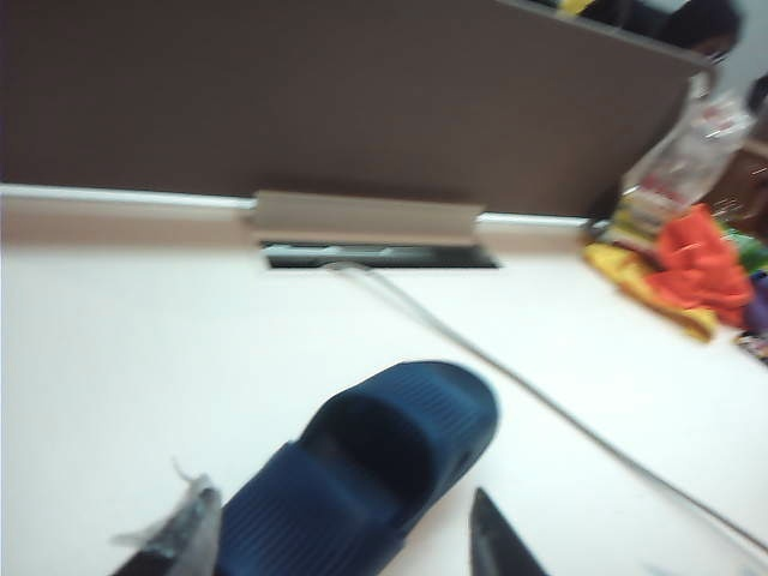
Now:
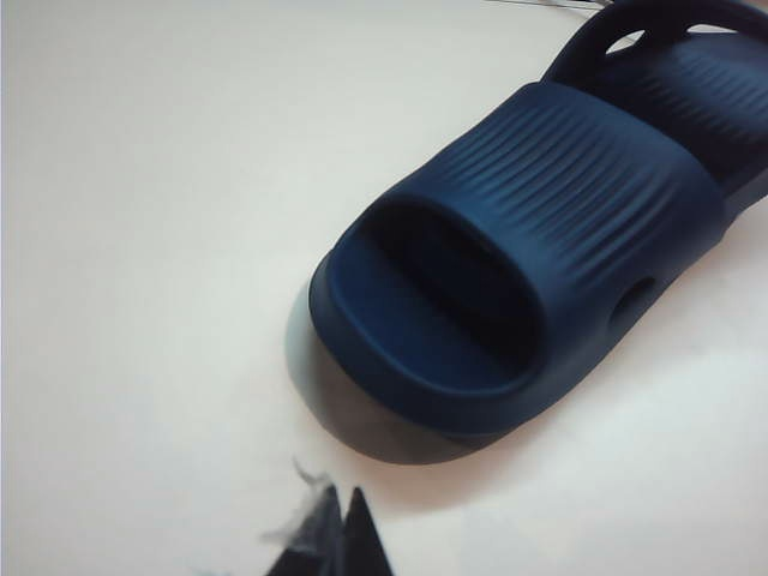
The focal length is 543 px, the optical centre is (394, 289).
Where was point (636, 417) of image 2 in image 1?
out of view
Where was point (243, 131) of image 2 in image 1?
[93, 458]
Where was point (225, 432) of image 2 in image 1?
out of view
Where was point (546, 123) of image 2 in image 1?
[292, 493]
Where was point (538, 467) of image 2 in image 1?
out of view
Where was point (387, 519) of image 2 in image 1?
out of view
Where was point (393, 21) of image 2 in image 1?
[222, 312]
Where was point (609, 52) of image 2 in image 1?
[350, 398]
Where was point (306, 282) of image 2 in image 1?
out of view
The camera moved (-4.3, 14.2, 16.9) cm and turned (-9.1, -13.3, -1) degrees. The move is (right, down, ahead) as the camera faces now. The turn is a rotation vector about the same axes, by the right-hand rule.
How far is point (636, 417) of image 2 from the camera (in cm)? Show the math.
In image 1: out of view, so can't triangulate
Estimated depth ≈ 21.5 cm
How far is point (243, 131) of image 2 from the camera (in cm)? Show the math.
In image 1: (93, 458)
Lens distortion: small
With the camera's turn undone = (93, 458) rotated by (9.1, 13.3, 1) degrees = (247, 352)
Shift in y = 352 - 131 = 221 px
Pixels from centre = 352 - 289 = 63 px
Depth = (focal length × move down - pixels from centre × move ahead) / shift = (543 × 14.2 - 63 × 16.9) / 221 = (7710.6 - 1064.7) / 221 = 6645.9 / 221 = 30.1 cm
